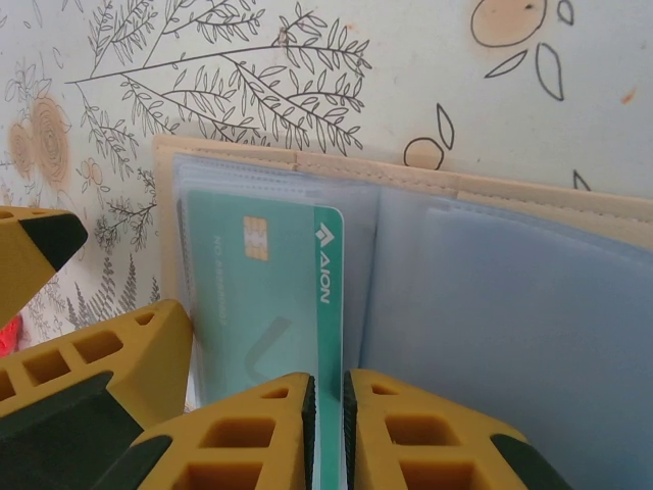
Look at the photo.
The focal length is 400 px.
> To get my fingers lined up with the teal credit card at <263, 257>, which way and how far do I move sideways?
17 millimetres left, roughly.
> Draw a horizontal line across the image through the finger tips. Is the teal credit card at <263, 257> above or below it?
In the image, the teal credit card at <263, 257> is above the finger tips.
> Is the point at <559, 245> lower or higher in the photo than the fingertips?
The point at <559, 245> is higher in the photo.
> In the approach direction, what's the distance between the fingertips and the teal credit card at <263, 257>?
Something like 25 millimetres.
